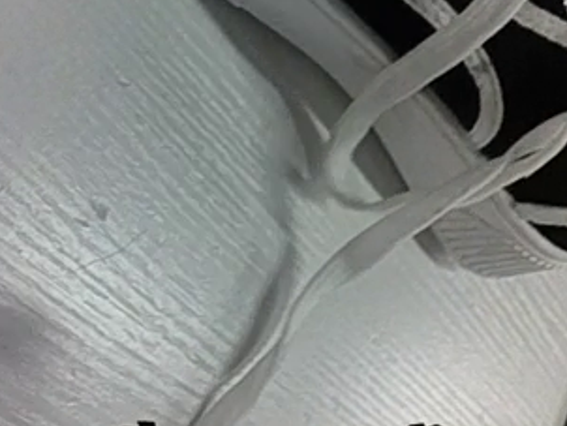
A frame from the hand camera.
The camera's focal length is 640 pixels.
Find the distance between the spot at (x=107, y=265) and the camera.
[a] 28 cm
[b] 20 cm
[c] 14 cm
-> [c]
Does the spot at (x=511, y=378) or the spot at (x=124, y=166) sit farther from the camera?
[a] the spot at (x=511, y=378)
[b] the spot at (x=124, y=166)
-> [a]
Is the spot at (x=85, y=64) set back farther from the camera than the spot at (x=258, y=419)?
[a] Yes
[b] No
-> [b]
